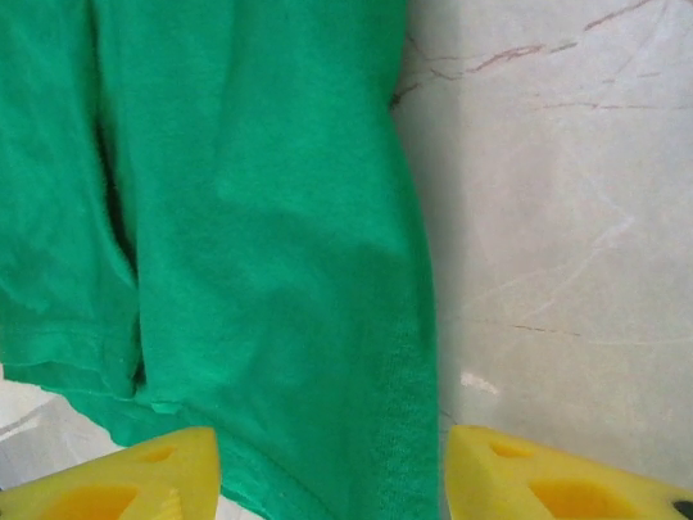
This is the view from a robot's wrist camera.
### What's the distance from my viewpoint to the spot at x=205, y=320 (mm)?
140 mm.

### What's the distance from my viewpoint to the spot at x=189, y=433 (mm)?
84 mm.

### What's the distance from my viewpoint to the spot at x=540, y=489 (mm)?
70 mm.

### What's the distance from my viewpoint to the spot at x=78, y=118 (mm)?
161 mm.

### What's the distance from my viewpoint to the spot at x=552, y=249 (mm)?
88 mm.

